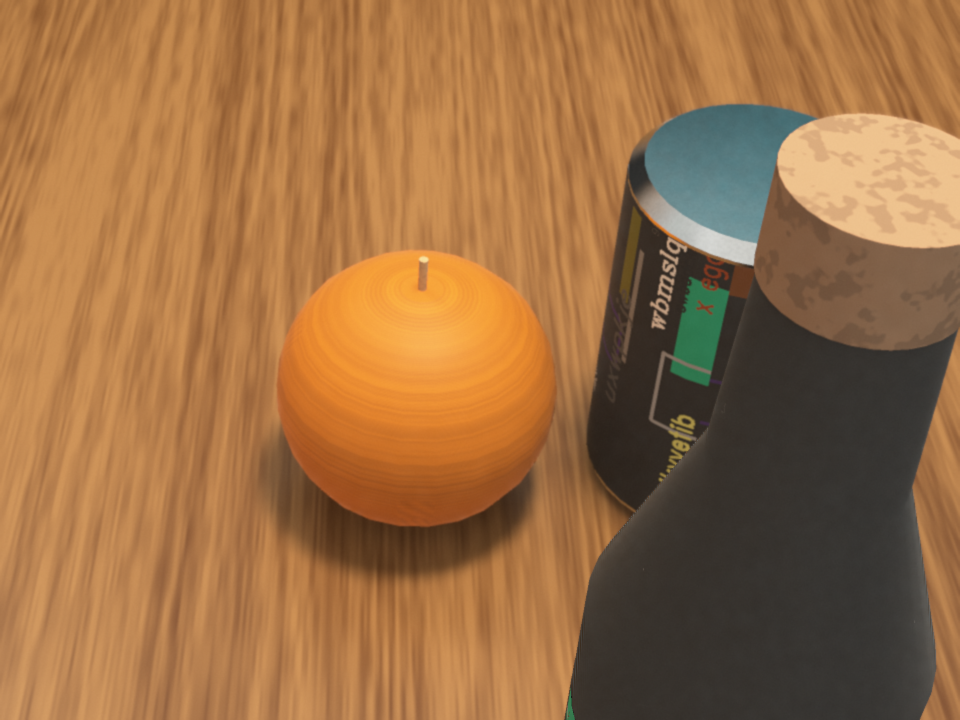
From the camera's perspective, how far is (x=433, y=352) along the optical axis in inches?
16.24

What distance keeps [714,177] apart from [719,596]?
7.77 inches

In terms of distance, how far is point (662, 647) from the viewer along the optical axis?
0.800 ft

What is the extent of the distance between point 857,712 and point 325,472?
0.700ft

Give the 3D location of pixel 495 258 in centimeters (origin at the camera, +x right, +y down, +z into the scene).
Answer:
(0.6, -3.7, 55.7)

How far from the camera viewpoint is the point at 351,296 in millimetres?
426

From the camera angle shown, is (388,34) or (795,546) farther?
(388,34)

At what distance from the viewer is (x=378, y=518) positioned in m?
0.438

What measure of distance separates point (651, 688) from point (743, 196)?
19.0cm

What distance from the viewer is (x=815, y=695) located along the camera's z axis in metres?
0.237

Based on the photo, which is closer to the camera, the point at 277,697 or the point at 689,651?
the point at 689,651

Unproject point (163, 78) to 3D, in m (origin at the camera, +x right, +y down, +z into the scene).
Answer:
(-0.129, -0.115, 0.631)

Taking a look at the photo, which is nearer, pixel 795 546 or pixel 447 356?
pixel 795 546

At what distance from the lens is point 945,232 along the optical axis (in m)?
0.194

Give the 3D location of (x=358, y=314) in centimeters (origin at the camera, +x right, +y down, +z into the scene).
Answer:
(-3.3, -1.2, 42.0)

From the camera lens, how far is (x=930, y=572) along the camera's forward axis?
1.508 ft

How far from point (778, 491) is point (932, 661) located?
0.182 feet

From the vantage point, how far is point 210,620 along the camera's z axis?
0.429 metres

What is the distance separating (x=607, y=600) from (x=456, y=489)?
0.168 metres

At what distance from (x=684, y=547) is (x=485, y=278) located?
0.679ft

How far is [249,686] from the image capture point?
41.4 cm

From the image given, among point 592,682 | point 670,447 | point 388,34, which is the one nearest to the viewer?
point 592,682

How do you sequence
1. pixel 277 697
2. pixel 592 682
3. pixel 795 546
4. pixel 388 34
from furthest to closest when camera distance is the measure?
pixel 388 34 > pixel 277 697 > pixel 592 682 > pixel 795 546
